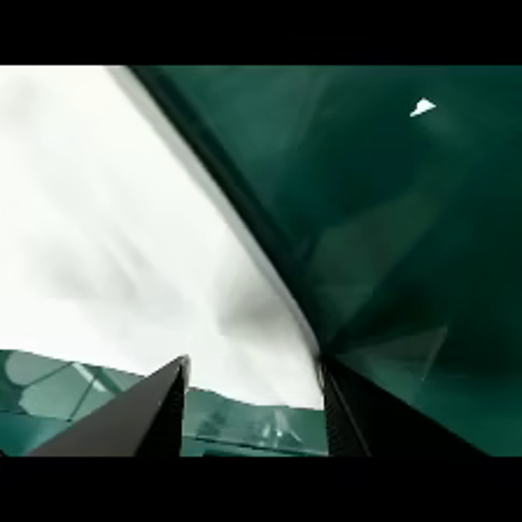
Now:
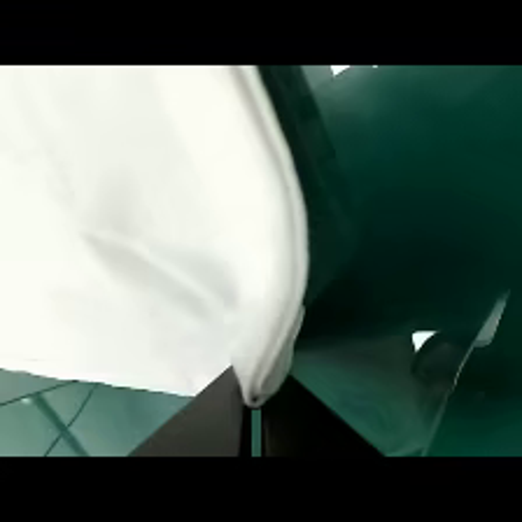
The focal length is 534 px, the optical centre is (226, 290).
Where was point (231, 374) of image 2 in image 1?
on the gripper
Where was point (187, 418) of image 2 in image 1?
on the gripper
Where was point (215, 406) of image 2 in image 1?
on the gripper
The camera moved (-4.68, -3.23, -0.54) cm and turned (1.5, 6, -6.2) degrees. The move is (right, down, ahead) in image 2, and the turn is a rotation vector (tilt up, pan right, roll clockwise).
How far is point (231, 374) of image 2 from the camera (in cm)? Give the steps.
In image 1: it moves with the camera, so can't triangulate
Depth by eye ~ 14.9 cm
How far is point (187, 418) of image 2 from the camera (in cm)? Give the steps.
In image 1: it moves with the camera, so can't triangulate
Depth by eye ~ 12.0 cm
